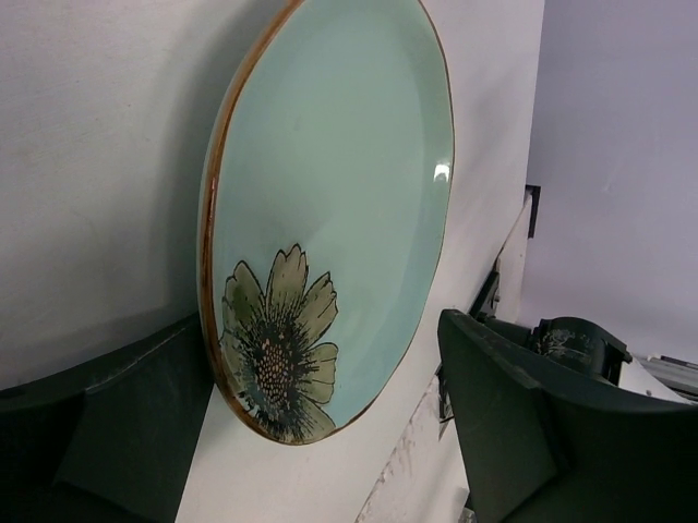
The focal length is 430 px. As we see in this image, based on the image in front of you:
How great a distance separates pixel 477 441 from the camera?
4.32 inches

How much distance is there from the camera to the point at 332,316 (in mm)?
204

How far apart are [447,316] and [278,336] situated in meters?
0.07

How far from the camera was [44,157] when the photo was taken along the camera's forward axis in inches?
3.58

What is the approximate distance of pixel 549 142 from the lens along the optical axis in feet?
2.04

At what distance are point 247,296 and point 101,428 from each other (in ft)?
0.24

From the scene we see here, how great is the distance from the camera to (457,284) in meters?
0.41

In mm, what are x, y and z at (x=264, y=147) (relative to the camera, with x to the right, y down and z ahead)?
(-27, -41, 144)

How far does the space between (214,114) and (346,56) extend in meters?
0.07

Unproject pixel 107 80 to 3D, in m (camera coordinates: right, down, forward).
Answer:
(-0.055, -0.044, 0.099)

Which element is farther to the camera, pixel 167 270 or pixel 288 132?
pixel 288 132

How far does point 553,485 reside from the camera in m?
0.07

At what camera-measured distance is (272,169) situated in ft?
0.49

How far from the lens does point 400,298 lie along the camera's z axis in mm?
257

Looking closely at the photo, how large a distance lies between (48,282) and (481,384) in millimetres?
106

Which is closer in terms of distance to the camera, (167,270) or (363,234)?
(167,270)

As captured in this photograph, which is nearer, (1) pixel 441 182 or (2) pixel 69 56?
(2) pixel 69 56

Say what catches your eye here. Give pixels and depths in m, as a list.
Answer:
- plate (338, 185): 0.188 m
